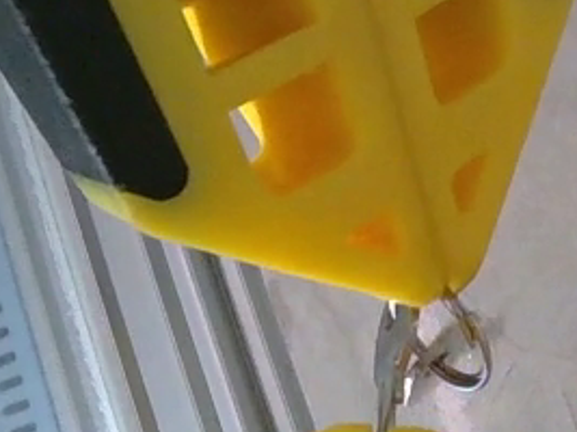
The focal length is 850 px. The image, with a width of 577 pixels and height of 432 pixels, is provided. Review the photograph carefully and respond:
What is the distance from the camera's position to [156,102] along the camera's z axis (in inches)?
2.55

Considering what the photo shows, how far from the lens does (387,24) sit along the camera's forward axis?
73 mm

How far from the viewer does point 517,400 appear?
0.286 m

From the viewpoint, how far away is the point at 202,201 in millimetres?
70

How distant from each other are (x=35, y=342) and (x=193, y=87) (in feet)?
1.134

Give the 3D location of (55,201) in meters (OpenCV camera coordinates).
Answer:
(-0.101, -0.007, 0.382)

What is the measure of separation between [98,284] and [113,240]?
20 mm

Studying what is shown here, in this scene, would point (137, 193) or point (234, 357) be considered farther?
point (234, 357)

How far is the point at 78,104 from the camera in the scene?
2.46 inches

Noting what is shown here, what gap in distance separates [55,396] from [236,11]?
1.115 feet

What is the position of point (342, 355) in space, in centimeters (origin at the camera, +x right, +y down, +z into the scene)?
(2.0, 5.1, 31.7)

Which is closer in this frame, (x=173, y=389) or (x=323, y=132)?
(x=323, y=132)

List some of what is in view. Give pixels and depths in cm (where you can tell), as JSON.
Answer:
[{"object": "small metal ring", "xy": [446, 348]}, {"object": "rail", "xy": [52, 348], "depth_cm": 38.4}]

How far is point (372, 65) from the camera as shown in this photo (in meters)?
0.073

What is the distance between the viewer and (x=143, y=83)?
64mm

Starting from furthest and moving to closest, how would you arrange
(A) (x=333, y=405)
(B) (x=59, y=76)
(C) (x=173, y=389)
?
(C) (x=173, y=389) → (A) (x=333, y=405) → (B) (x=59, y=76)

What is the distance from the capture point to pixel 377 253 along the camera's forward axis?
0.265ft
